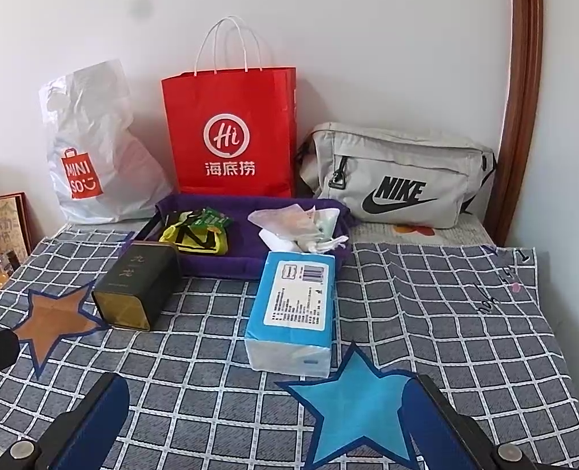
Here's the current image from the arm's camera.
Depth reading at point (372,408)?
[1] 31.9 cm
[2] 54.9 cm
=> 1
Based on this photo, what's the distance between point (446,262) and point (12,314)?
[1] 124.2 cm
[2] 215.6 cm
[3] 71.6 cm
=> 3
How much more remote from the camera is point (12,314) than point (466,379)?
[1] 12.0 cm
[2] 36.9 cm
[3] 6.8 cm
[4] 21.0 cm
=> 3
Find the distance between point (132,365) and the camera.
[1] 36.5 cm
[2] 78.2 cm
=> 1
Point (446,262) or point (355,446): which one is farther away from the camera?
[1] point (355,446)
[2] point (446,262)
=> 2
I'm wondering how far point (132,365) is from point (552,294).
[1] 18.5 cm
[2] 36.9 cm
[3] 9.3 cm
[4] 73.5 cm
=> 4
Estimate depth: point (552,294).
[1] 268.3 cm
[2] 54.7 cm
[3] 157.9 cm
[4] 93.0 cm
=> 2
